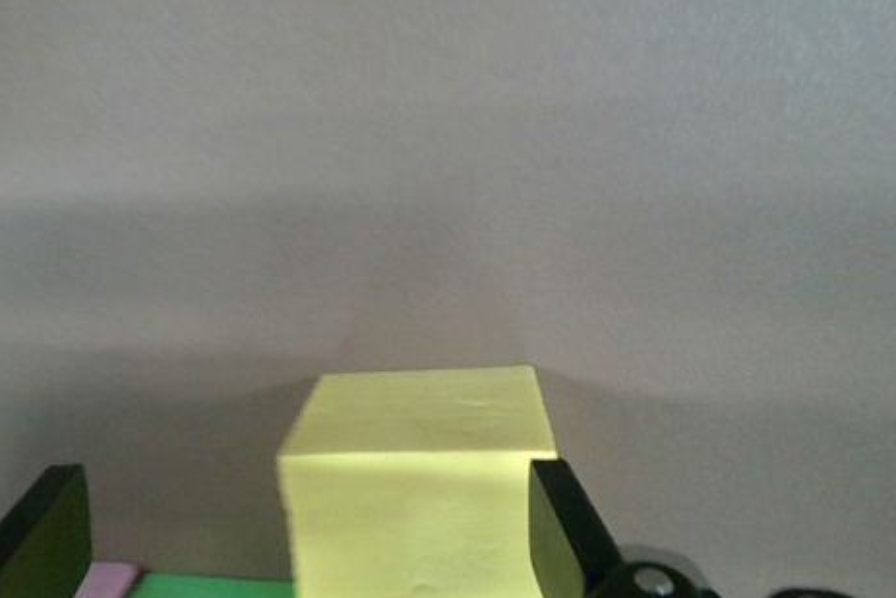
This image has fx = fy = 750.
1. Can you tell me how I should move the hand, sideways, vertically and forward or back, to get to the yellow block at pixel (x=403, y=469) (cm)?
2.0 centimetres to the right, 0.4 centimetres up, 0.5 centimetres back
